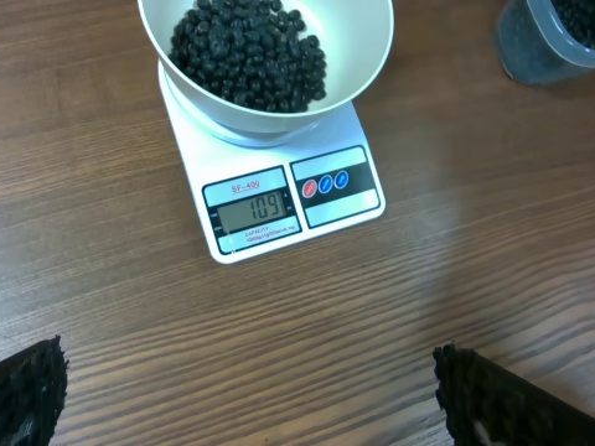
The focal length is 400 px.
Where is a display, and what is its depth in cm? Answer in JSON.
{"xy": [262, 208], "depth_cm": 31.4}
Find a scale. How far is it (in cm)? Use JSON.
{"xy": [286, 186], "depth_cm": 31.9}
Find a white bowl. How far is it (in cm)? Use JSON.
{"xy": [350, 24], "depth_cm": 30.8}
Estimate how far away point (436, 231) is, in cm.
35.9
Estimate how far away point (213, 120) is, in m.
0.286
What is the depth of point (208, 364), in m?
0.302
